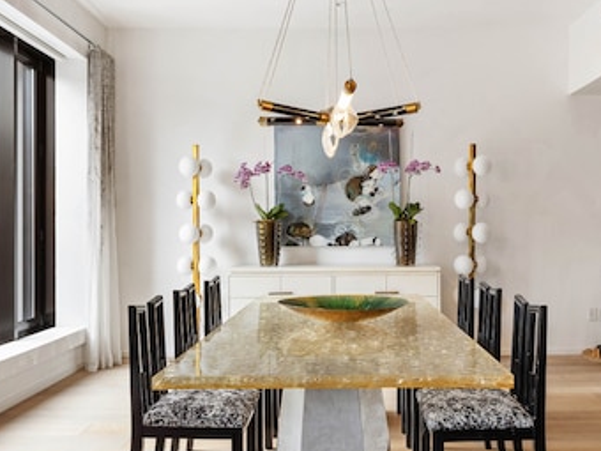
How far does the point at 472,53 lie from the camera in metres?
6.07

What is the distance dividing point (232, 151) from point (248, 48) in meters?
0.94

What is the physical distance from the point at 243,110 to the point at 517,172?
8.41 feet

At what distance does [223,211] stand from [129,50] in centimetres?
169

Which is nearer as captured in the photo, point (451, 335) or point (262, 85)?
point (451, 335)

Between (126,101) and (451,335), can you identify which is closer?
(451,335)

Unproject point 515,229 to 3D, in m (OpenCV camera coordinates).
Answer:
(1.97, 0.03, 6.08)

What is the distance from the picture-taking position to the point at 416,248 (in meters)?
5.93

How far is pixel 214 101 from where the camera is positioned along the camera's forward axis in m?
6.21

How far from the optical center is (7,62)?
5.16 metres

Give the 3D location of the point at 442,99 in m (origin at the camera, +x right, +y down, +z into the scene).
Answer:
(1.30, -1.14, 6.08)

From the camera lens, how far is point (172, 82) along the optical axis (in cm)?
624

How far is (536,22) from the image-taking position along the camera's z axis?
5.96m

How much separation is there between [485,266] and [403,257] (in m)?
0.73

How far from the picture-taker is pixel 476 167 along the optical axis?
5672mm

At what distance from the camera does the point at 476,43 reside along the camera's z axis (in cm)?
607

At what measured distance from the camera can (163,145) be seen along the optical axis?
6233 mm

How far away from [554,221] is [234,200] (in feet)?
9.63

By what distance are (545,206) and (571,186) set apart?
308 mm

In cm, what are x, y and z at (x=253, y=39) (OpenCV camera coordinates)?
(-41, -168, 619)

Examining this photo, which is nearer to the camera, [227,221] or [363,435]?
[363,435]
